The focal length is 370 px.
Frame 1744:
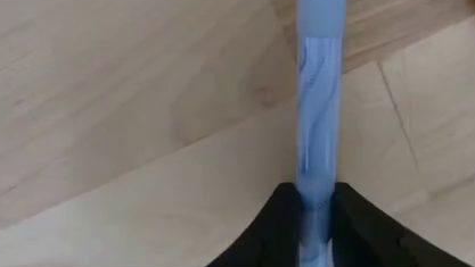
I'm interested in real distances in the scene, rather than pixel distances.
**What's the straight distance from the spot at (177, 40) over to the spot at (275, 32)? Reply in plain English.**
Straight-line distance, the spot at (177, 40) to the spot at (275, 32): 2.3 cm.

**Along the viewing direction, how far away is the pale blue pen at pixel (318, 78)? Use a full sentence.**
The distance from the camera to the pale blue pen at pixel (318, 78) is 7.8 cm.

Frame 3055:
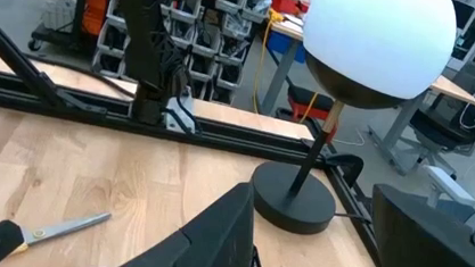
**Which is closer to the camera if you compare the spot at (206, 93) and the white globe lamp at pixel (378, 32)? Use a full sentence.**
For the spot at (206, 93) versus the white globe lamp at pixel (378, 32), closer to the camera is the white globe lamp at pixel (378, 32).

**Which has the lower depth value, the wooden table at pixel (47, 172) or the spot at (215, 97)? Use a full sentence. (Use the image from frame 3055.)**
Comparing the wooden table at pixel (47, 172) and the spot at (215, 97), the smaller distance from the camera belongs to the wooden table at pixel (47, 172).

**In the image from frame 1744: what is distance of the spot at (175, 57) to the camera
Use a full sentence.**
The range from the camera to the spot at (175, 57) is 8.7 cm.

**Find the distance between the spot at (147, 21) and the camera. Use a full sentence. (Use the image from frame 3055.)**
The spot at (147, 21) sits 50.3 cm from the camera.

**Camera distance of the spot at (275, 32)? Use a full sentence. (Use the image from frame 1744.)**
The distance between the lens and the spot at (275, 32) is 8.4 cm.

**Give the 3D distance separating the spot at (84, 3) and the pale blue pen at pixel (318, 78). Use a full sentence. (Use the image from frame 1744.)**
As the crow flies, the spot at (84, 3) to the pale blue pen at pixel (318, 78) is 5.5 cm.

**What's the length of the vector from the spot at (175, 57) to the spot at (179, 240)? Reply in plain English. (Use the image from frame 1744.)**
Straight-line distance, the spot at (175, 57) to the spot at (179, 240): 4.8 cm.

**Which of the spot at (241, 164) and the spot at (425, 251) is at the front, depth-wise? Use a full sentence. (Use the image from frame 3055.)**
Looking at the spot at (241, 164) and the spot at (425, 251), the camera sits closer to the spot at (425, 251).

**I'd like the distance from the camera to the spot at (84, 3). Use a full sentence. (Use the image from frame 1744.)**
The z-distance from the camera to the spot at (84, 3) is 8.6 cm.

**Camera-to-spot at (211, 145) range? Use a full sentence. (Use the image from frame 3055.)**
Seen from the camera, the spot at (211, 145) lies at a depth of 67.6 cm.

